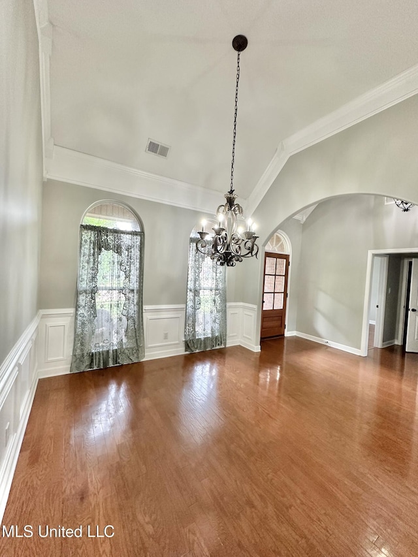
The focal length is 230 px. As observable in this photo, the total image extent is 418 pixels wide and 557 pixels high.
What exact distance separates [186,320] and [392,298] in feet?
16.6

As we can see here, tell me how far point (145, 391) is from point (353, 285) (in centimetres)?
453

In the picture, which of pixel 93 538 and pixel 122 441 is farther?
pixel 122 441

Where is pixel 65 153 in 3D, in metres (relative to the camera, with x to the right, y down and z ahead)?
(-1.99, -1.73, 3.14)

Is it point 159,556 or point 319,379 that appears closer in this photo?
point 159,556

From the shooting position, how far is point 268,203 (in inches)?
172

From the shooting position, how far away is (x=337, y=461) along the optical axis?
1.94 m

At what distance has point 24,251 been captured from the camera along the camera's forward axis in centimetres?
182

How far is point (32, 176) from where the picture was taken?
2.00 metres

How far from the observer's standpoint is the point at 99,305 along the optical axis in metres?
3.44

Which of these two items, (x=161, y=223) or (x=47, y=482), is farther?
(x=161, y=223)

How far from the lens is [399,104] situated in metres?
2.49

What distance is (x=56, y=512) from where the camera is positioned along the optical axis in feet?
4.70

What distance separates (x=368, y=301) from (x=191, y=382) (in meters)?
3.88

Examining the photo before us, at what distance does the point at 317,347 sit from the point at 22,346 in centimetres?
516

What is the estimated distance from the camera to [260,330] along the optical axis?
528 centimetres

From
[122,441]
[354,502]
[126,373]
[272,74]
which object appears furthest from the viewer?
[126,373]

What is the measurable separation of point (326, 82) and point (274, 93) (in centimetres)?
58

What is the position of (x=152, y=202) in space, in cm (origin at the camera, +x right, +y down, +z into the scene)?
(-96, -129, 386)

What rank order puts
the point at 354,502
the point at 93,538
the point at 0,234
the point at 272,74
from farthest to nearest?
the point at 272,74 → the point at 354,502 → the point at 93,538 → the point at 0,234

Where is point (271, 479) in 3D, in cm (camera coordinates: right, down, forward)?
(48, 154, 174)

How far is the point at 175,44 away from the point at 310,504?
4.12m

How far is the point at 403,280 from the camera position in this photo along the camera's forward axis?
558 centimetres
